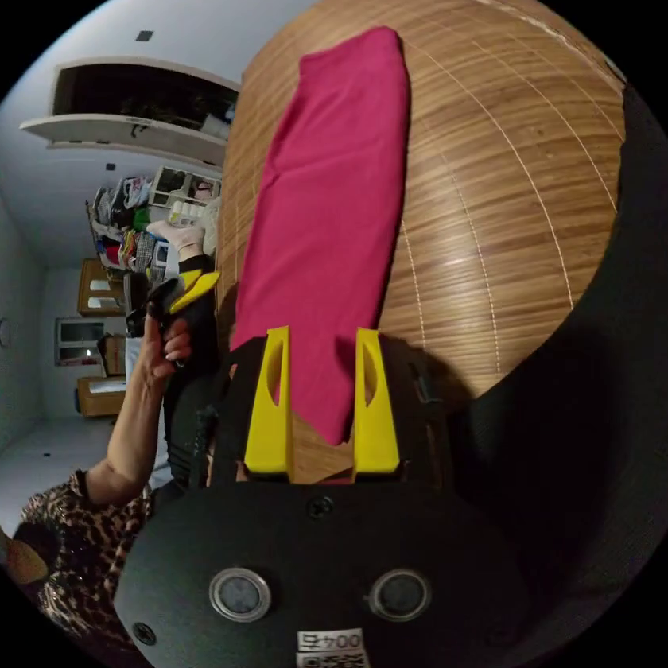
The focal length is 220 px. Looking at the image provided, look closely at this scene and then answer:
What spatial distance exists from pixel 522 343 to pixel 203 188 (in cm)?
326.5

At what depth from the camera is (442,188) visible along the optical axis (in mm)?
182

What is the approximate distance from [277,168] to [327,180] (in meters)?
0.156

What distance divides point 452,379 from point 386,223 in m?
0.170

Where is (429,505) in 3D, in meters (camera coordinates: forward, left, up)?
(0.044, -0.025, -0.044)

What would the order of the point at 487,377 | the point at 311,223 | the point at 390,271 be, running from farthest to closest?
the point at 311,223
the point at 390,271
the point at 487,377

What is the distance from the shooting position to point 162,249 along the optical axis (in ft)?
7.171

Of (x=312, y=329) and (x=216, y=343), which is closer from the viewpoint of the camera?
(x=312, y=329)

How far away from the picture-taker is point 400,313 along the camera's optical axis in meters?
0.224

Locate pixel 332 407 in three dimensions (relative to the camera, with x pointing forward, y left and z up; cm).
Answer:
(27.9, 0.2, -9.5)

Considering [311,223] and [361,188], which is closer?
[361,188]

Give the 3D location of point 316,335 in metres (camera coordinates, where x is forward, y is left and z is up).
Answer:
(0.294, 0.023, -0.001)

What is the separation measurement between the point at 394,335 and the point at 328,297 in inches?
3.88

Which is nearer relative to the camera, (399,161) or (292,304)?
(399,161)

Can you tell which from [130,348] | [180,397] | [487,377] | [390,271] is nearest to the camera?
[487,377]

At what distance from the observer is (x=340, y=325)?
267 millimetres

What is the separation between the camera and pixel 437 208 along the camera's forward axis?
0.620 feet

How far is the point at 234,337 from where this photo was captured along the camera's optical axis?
0.442 meters

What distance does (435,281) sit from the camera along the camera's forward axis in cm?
19.8

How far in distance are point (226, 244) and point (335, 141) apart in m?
0.388

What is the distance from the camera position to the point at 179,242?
0.765 meters

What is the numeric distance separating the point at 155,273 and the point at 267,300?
3.010 meters

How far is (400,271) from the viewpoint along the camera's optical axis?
22.2cm
